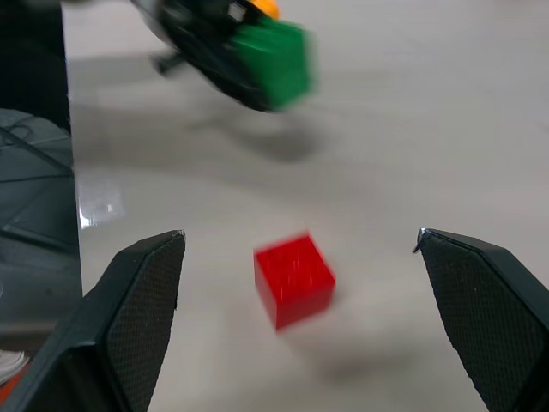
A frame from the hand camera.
**Question:** The red cube width (centimeters)? No need to be exact. Return JSON.
**Answer:** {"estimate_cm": 4}

